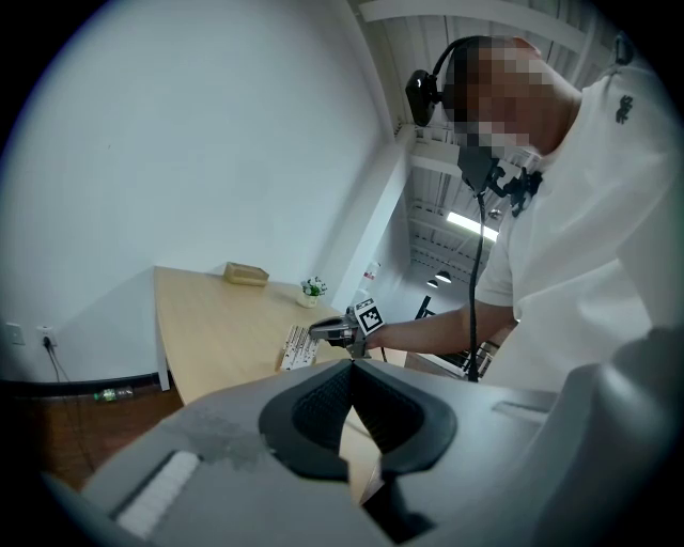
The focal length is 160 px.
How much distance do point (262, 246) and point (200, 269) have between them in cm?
37.2

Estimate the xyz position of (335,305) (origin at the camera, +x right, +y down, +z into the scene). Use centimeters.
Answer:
(-9.6, 26.3, 144.5)

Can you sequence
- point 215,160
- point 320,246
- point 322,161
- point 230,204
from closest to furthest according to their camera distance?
point 215,160 → point 230,204 → point 322,161 → point 320,246

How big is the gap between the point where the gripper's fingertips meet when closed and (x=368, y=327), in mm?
296

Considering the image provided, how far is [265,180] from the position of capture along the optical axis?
0.746 meters

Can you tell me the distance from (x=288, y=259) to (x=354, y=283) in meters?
0.705

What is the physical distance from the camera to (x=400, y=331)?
397 millimetres

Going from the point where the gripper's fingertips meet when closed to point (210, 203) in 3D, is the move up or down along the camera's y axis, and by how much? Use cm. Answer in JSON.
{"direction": "up", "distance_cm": 39.1}

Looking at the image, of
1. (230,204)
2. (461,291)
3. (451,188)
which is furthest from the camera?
(461,291)

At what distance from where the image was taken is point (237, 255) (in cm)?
80.8

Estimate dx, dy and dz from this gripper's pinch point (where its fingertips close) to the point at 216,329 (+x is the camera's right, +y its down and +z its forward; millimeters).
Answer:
(-378, 100, 269)

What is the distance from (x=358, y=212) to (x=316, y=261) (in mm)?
571

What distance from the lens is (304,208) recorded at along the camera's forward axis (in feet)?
3.362

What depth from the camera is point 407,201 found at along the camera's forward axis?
2421mm

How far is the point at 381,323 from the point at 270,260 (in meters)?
0.859

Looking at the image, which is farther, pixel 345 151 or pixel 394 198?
pixel 394 198

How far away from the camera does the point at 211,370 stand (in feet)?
0.843

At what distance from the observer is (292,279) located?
3.982 feet

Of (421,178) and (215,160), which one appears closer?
(215,160)

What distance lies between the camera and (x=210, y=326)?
0.373 m

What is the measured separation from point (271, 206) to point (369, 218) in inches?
31.44

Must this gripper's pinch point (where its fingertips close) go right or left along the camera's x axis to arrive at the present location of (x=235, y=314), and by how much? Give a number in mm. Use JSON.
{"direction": "left", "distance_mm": 397}

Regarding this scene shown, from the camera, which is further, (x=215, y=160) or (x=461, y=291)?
(x=461, y=291)

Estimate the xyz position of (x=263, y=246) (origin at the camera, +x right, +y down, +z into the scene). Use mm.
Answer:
(-500, -182, 914)

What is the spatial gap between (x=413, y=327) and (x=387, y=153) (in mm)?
1643

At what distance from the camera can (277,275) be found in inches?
42.75

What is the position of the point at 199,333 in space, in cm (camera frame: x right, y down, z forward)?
(-38.2, 15.1, 32.4)
